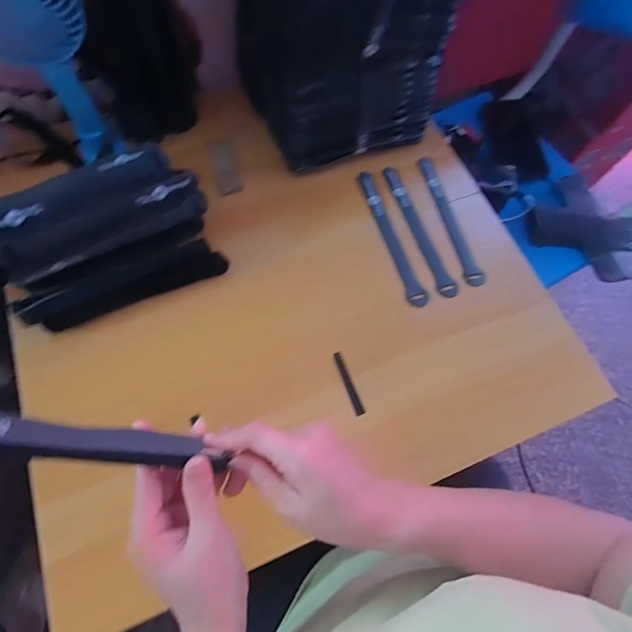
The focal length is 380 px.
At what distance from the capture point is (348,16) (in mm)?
400

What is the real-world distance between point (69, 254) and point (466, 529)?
0.442 metres

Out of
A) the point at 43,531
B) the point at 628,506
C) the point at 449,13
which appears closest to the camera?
the point at 43,531

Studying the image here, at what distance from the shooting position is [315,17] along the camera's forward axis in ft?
1.278

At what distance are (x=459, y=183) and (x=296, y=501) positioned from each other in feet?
1.538

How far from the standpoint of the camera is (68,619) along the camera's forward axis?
338 mm

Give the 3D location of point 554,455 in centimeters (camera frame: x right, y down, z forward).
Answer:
(59.0, 34.5, 94.3)

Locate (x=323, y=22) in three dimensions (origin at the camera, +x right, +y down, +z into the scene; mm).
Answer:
(7, -306, 397)

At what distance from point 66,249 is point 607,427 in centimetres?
123.9

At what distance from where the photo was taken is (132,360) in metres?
0.436

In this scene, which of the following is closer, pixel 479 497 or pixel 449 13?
pixel 479 497

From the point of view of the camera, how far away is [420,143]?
57.3 centimetres

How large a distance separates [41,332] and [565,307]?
4.052 feet

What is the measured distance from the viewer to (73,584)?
1.153ft

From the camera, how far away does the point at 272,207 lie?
504 millimetres

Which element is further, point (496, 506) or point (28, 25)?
point (28, 25)

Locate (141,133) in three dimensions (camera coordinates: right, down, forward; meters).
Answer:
(-0.240, -0.251, 0.526)

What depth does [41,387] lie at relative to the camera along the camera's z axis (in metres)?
0.389

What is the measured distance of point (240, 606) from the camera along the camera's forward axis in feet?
0.840

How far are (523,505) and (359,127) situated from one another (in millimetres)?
462

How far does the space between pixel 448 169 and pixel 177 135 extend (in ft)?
1.291

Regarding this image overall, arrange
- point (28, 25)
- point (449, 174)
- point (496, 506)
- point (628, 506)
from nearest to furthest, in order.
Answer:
point (496, 506) < point (28, 25) < point (449, 174) < point (628, 506)

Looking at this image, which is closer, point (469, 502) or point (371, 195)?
point (469, 502)
